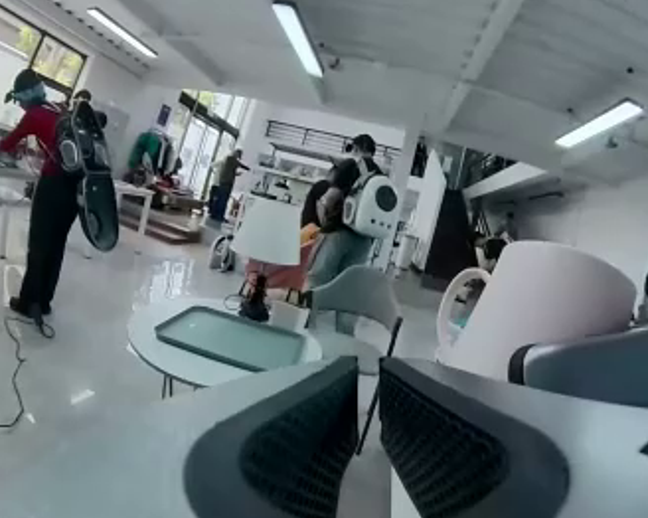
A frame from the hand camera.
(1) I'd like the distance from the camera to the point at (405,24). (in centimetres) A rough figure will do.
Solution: 210 cm
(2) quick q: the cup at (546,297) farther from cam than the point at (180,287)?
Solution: no
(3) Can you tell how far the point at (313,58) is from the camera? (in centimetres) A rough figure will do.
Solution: 257 cm
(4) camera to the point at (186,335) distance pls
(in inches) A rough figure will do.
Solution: 28 in
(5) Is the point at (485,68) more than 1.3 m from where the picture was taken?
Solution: yes
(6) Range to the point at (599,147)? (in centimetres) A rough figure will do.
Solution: 269 cm
